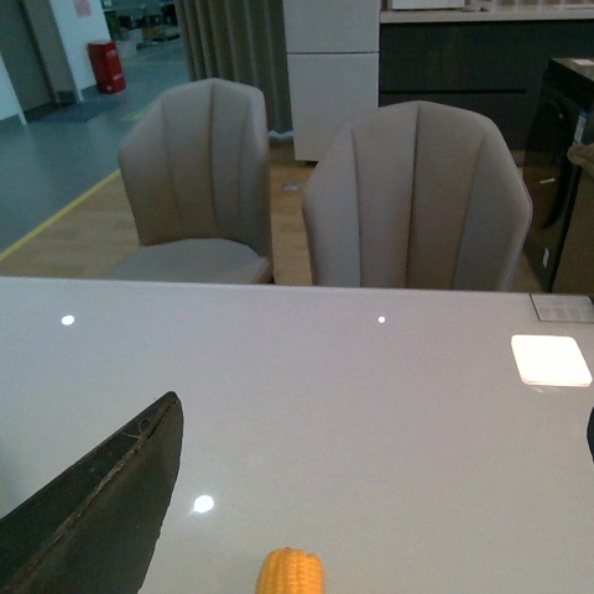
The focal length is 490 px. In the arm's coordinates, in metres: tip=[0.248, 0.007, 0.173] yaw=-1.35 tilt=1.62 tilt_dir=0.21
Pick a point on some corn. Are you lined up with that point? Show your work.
Corn: pixel (290, 569)
Going straight down, the gripper lands: below the picture
Offset right in the picture ~ -0.056 m
Offset up in the picture ~ 0.155 m
Picture right, in the arm's axes = (cos(yaw), sin(yaw)) = (cos(-1.35), sin(-1.35)) = (0.219, -0.976)
Picture up, in the arm's axes = (-sin(yaw), cos(yaw)) = (0.976, 0.219)
Move = offset right * picture right + offset up * picture up = -0.056 * (0.219, -0.976) + 0.155 * (0.976, 0.219) = (0.139, 0.089) m
New position = tip + move = (0.248, 0.007) + (0.139, 0.089) = (0.387, 0.096) m
Distance to move = sqrt(0.139**2 + 0.089**2) = 0.165 m
Lined up (within 0.02 m)? 0.165 >= 0.02, so no
